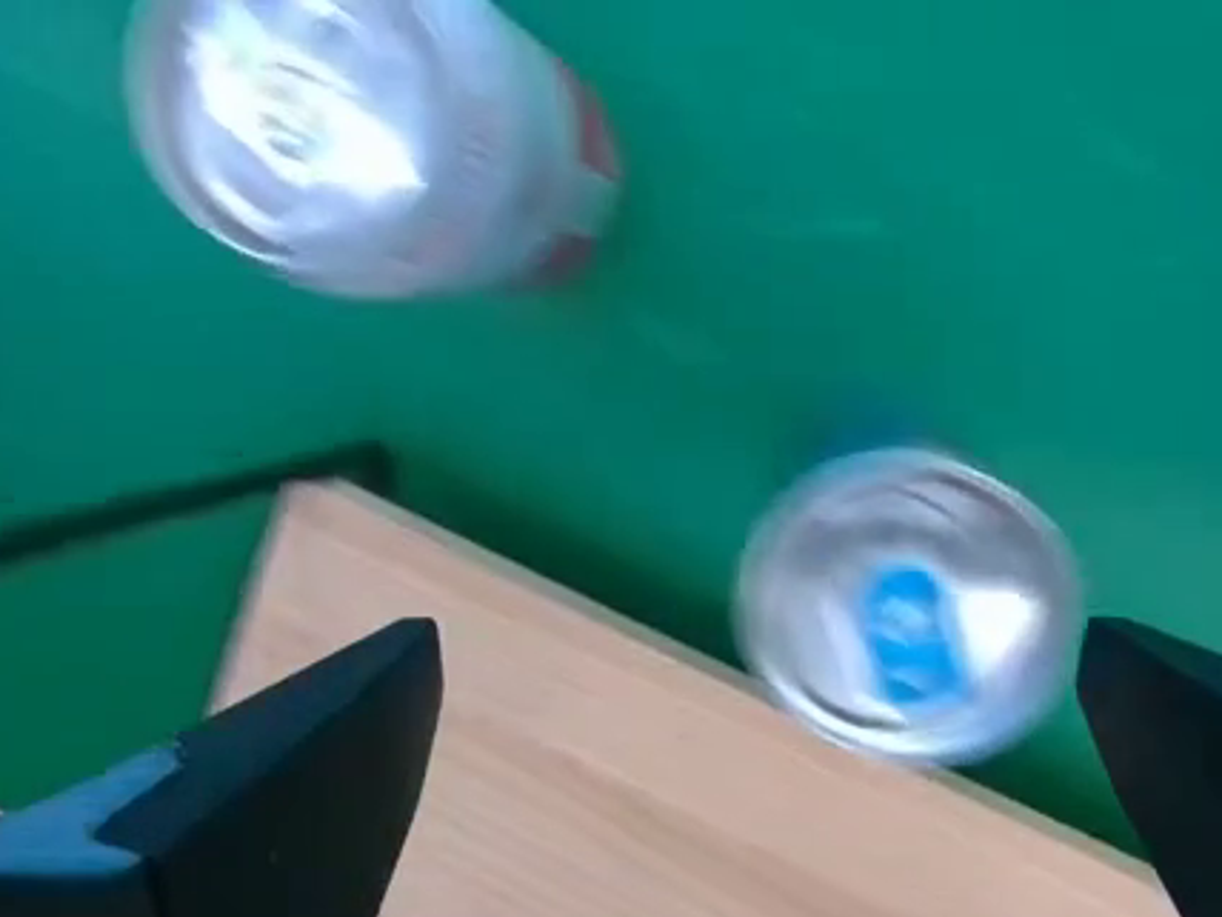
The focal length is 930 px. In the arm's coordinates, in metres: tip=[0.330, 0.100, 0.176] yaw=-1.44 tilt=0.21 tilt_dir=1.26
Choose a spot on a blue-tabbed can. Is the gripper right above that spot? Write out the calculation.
Blue-tabbed can: at (909, 609)
Going straight down, the gripper lands at: (814, 559)
Gap right in the picture ≈ 0.016 m
Gap up in the picture ≈ -0.008 m
Picture right, in the arm's axes = (cos(yaw), sin(yaw)) = (cos(-1.44), sin(-1.44)) = (0.130, -0.991)
Picture up, in the arm's axes = (-sin(yaw), cos(yaw)) = (0.991, 0.130)
Move = gap right × picture right + gap up × picture up = 0.016 × (0.130, -0.991) + (-0.008) × (0.991, 0.130) = (-0.006, -0.017) m
Target = tip + move = (0.330, 0.100) + (-0.006, -0.017) = (0.324, 0.083) m
Length of the move = √((-0.006)² + (-0.017)²) = 0.018 m
Lined up (within 0.02 m)? 0.018 < 0.02, so yes
